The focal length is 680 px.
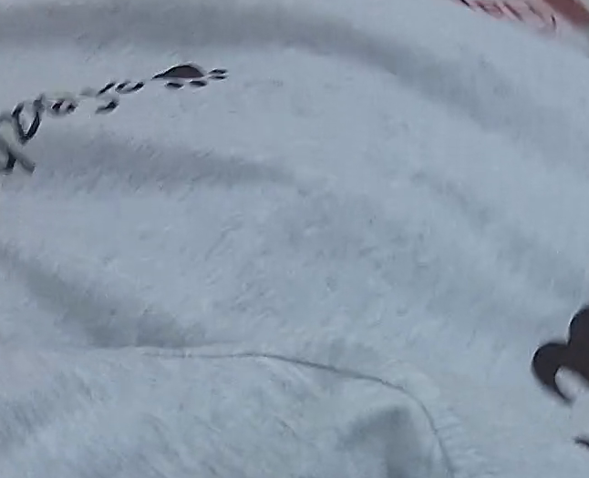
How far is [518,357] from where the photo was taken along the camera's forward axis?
229 mm

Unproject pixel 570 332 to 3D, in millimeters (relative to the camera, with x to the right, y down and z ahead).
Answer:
(105, 34, 241)

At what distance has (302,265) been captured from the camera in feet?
0.761

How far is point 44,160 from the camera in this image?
25.1 cm

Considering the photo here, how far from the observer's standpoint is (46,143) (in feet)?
0.838

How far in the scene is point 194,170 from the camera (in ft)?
0.827

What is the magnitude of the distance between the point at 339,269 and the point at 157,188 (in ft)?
0.246

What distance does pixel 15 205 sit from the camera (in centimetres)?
23.9

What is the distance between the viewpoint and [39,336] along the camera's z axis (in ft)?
0.675

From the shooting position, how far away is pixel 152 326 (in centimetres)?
20.9

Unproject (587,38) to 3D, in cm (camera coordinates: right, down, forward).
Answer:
(21.1, -15.9, 46.0)

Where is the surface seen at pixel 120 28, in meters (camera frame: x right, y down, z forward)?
(-0.082, -0.099, 0.298)

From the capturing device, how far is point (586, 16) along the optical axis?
0.488 meters
